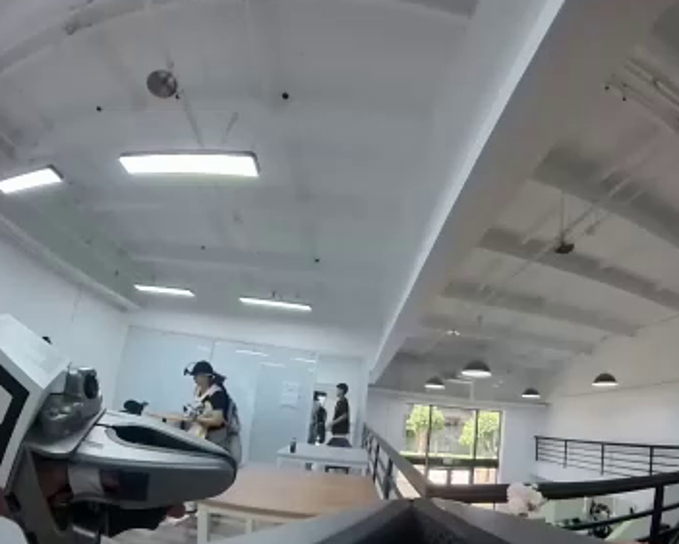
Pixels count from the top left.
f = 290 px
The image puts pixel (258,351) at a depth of 5.75 meters.
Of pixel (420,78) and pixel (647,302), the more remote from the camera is pixel (647,302).
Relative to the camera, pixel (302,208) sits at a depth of 4.04 meters.
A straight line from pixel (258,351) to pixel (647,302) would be 7.68 meters long.
